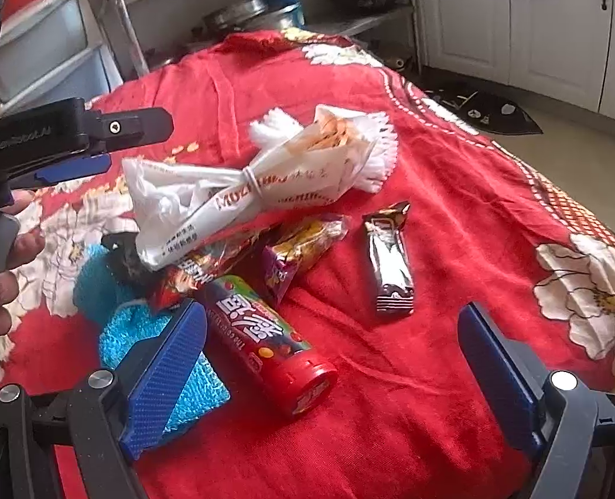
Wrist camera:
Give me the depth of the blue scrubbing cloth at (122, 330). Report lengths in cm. 19.1 centimeters or so.
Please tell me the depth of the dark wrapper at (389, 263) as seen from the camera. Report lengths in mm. I'd estimate 208 millimeters.
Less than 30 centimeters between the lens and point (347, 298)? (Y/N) Y.
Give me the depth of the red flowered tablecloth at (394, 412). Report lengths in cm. It's 15.7 centimeters away.
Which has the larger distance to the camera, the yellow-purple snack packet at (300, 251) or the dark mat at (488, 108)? That would be the dark mat.
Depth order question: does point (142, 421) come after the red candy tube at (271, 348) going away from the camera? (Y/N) N.
